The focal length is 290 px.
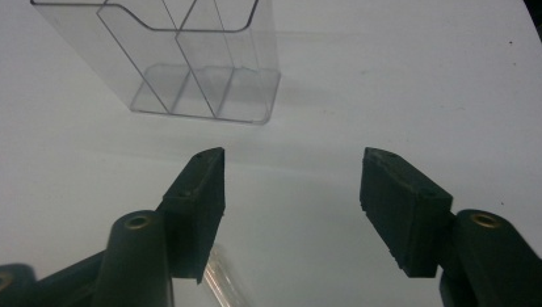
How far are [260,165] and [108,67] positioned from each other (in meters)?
0.13

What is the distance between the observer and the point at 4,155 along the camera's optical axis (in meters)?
0.24

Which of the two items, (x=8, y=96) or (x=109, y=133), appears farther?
(x=8, y=96)

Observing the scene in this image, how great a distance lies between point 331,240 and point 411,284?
4.8 centimetres

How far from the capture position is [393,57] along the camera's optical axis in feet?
0.79

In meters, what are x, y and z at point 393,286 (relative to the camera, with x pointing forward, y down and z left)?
(0.158, 0.074, -0.067)

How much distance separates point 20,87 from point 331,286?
13.73 inches

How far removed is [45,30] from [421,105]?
41.9 cm

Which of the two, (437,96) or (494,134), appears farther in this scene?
(437,96)

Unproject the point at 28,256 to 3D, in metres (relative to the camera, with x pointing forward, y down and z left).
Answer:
(0.192, 0.070, 0.166)

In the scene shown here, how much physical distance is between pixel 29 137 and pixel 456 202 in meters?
0.34

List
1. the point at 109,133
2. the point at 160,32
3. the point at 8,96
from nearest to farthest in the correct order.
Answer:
the point at 160,32
the point at 109,133
the point at 8,96

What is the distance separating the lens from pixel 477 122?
7.94 inches

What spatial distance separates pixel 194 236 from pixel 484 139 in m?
0.21

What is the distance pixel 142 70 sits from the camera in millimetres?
196

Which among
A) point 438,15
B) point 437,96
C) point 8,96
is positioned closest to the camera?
point 437,96

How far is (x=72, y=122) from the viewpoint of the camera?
0.826 feet

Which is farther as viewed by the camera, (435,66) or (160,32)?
(435,66)

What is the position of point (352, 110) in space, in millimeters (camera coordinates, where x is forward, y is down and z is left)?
(220, -33, -62)

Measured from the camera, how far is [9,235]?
20.2cm

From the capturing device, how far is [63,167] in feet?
0.75

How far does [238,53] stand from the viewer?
16.7cm

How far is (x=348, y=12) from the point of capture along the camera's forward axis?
0.28 metres
